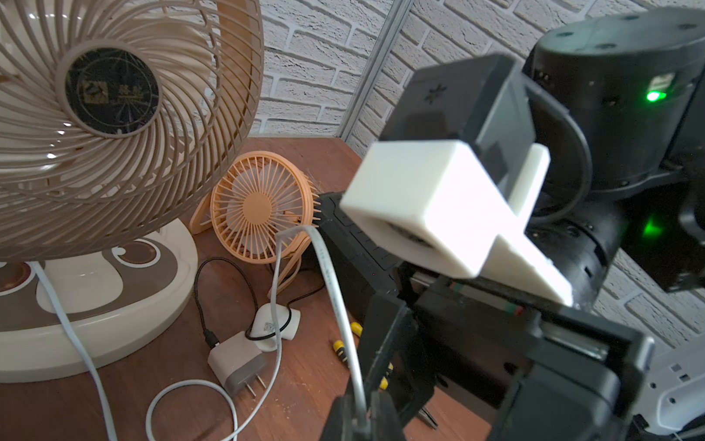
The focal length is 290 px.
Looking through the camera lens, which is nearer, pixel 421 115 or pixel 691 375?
pixel 421 115

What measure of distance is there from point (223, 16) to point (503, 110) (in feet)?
0.658

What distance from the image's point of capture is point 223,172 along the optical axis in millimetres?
272

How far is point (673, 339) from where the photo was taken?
1.717 ft

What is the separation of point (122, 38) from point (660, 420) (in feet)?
1.867

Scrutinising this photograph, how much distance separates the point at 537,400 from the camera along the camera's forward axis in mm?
89

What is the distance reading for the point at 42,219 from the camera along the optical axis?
0.572ft

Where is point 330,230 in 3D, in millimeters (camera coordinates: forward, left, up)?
(409, 29, -14)

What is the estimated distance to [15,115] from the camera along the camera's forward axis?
0.146m

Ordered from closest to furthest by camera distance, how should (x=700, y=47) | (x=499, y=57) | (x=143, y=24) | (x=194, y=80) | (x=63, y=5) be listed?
(x=499, y=57), (x=700, y=47), (x=63, y=5), (x=143, y=24), (x=194, y=80)

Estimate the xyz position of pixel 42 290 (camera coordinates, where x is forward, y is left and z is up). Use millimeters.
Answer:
(249, 256, -55)

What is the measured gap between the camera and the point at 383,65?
77.1cm

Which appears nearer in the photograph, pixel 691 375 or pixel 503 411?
pixel 503 411

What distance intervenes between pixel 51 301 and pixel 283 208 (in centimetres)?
21.0

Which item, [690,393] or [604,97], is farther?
[690,393]

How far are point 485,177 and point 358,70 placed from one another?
0.760m

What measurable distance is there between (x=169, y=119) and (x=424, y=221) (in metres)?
0.206

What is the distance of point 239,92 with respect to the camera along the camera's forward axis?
0.241 m

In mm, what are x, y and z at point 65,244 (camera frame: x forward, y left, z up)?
(193, 182, -15)

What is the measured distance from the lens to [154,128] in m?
0.198

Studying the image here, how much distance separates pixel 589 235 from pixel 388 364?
4.68 inches

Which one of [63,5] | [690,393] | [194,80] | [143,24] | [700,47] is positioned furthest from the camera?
[690,393]

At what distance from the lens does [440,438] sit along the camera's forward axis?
0.341 metres
